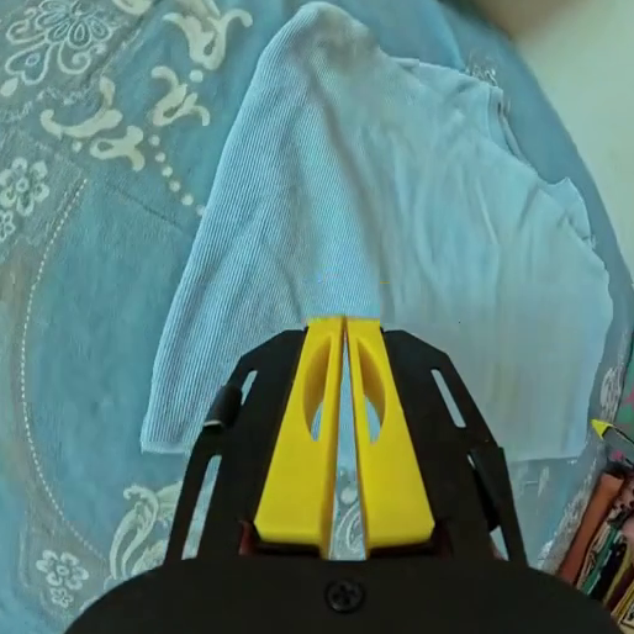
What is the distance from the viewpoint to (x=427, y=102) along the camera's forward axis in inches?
17.80

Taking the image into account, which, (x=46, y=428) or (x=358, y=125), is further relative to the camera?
(x=358, y=125)

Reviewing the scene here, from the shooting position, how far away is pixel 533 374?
0.585 metres

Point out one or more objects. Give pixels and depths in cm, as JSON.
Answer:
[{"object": "light blue long sleeve", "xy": [390, 225], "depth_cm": 41.1}]

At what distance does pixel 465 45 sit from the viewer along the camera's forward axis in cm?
50.1

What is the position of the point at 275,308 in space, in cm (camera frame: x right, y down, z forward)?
(-4.1, -0.8, 33.6)

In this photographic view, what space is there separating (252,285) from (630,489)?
1571mm

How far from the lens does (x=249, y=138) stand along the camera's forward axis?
31.9cm

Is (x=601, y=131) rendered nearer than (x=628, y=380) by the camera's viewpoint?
Yes

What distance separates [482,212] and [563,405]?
0.519 metres

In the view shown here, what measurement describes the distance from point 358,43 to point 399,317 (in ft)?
1.265

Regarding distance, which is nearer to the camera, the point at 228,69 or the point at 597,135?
the point at 228,69

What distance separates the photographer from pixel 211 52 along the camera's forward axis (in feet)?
1.031

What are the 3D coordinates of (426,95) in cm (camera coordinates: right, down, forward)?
(16.0, -34.1, 45.0)

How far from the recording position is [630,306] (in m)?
1.060

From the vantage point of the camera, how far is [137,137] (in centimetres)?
29.2

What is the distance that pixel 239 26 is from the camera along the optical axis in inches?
12.77

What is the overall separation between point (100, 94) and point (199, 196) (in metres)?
0.155
